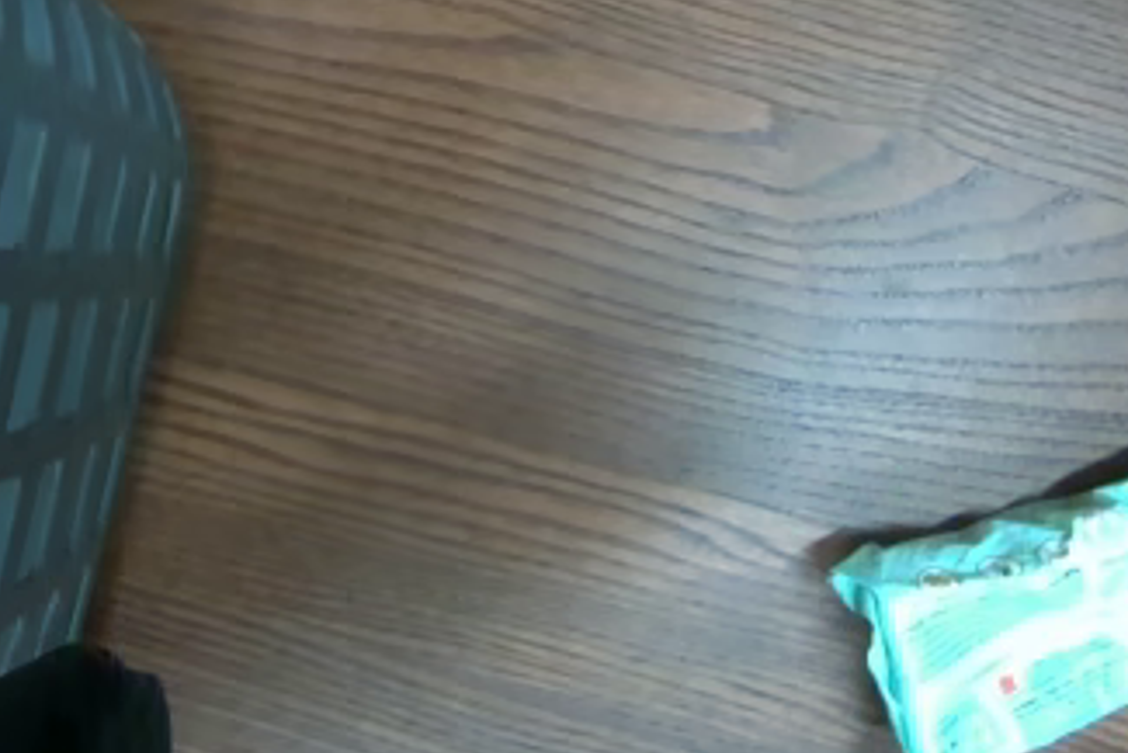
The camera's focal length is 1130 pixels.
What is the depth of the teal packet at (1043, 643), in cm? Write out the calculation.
Real size: about 6.9 cm
Opposite edges: (1004, 513), (1070, 732)
Apparent size = sqrt((1070 - 1004)^2 + (732 - 513)^2) = 229 px
Depth = focal length * real size / apparent size = 1130 * 6.9 / 229 = 34.0 cm
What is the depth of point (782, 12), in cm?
35.4
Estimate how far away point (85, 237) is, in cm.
23.8
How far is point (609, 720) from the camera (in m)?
0.351
